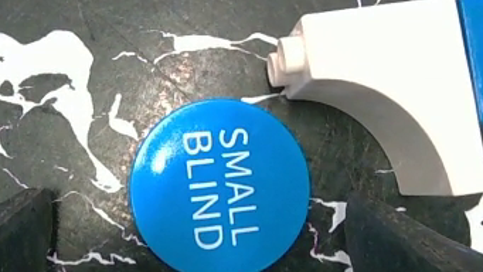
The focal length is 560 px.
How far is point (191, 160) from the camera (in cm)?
15.3
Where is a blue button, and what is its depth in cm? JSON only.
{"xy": [220, 179], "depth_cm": 15.3}
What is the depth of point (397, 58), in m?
0.131
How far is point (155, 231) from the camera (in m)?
0.152
